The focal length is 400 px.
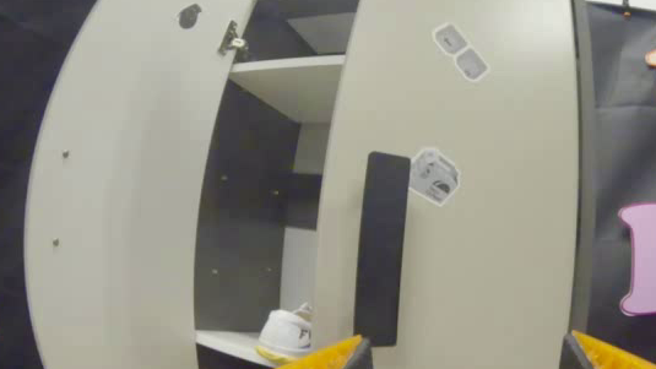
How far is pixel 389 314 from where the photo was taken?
307 millimetres

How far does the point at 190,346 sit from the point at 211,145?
1.074 feet

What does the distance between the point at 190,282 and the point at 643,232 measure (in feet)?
3.222

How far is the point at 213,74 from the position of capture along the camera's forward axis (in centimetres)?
54.8

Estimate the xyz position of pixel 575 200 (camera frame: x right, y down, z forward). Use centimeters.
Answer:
(25.7, 1.9, 35.2)

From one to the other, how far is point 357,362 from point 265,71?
0.520m

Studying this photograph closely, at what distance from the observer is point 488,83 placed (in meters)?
0.361

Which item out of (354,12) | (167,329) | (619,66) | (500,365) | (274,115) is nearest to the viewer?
(500,365)

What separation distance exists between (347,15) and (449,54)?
13.95 inches

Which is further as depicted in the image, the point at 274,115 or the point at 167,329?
the point at 274,115

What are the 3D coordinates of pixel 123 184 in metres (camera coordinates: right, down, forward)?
(-0.249, -0.001, 0.421)

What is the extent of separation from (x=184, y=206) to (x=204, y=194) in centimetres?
4.8

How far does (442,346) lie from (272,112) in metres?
0.554

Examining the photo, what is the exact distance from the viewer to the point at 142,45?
1.368 feet

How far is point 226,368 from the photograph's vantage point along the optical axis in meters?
0.572

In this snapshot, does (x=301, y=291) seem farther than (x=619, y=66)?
No

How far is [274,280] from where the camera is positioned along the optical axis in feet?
2.473

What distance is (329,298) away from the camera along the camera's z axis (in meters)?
0.313

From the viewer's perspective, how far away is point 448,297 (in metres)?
0.331

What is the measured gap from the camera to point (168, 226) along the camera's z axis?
1.614ft

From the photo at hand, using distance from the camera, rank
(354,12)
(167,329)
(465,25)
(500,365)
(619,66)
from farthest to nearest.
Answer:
1. (619,66)
2. (354,12)
3. (167,329)
4. (465,25)
5. (500,365)

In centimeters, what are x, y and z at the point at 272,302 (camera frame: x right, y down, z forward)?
(-12.1, 25.7, 74.5)

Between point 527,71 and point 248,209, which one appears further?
point 248,209
